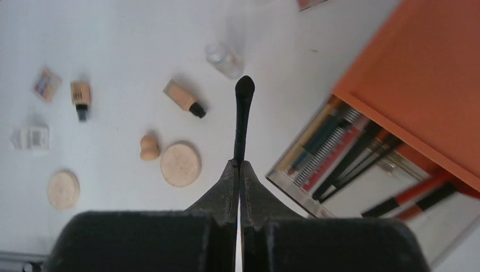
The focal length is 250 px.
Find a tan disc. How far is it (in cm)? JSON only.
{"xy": [180, 164], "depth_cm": 49.5}
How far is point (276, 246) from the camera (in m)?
0.03
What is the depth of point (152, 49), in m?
0.54
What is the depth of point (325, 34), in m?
0.44
